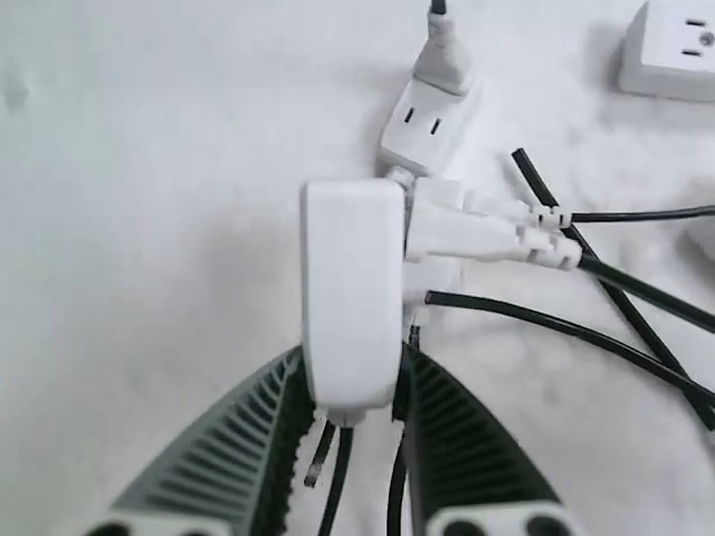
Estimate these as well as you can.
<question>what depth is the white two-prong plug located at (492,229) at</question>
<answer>5.8 inches</answer>
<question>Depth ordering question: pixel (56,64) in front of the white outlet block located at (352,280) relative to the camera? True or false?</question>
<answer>false</answer>
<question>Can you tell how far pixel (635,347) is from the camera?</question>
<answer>7.3 inches</answer>
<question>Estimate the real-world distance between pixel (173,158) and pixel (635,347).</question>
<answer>7.8 inches</answer>
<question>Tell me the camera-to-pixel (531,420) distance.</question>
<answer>7.4 inches</answer>
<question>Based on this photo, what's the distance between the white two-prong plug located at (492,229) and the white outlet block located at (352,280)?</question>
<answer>2.3 inches</answer>
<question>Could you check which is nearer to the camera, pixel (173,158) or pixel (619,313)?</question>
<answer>pixel (619,313)</answer>
